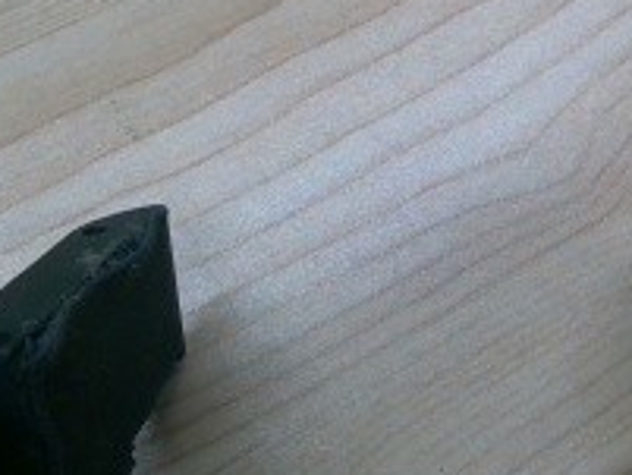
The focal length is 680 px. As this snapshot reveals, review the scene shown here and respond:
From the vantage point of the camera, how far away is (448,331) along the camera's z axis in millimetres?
100

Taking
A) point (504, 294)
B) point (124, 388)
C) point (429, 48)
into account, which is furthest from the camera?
point (429, 48)

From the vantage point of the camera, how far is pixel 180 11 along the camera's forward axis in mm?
133

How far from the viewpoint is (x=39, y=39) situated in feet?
0.435

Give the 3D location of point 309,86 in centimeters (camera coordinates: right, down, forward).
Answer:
(-0.1, -2.6, 12.2)

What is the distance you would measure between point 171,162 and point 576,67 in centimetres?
7.3

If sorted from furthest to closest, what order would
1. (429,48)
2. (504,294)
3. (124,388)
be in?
1. (429,48)
2. (504,294)
3. (124,388)

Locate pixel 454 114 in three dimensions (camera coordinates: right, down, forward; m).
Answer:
(0.024, -0.021, 0.117)

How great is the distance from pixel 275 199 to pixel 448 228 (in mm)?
28

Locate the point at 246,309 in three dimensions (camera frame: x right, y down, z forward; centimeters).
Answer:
(-1.0, 1.1, 10.5)

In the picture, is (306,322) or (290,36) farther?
(290,36)

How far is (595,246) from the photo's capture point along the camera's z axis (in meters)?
0.103

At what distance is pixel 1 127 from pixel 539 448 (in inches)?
4.02

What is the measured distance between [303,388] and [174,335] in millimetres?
19

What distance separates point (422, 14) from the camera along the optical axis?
0.128 m

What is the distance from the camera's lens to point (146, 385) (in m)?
0.083

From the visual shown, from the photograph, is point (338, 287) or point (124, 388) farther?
point (338, 287)

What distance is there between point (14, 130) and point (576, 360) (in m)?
0.100

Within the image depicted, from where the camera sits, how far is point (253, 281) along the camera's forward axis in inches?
4.20

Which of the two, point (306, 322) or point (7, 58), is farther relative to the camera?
point (7, 58)

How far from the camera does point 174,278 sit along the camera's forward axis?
93 mm

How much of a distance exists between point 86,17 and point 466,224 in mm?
81

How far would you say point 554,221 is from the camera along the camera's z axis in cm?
10.6
